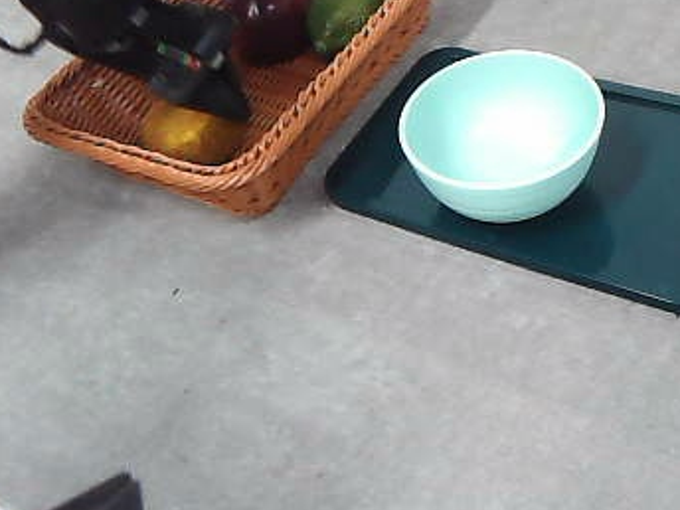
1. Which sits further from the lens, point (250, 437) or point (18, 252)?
point (18, 252)
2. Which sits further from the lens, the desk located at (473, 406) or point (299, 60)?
point (299, 60)
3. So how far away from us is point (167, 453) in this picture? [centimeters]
~49.1 centimeters
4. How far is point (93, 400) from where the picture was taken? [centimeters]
~52.8 centimeters
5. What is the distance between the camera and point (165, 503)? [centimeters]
~47.2 centimeters
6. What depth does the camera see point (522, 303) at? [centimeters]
~49.7 centimeters
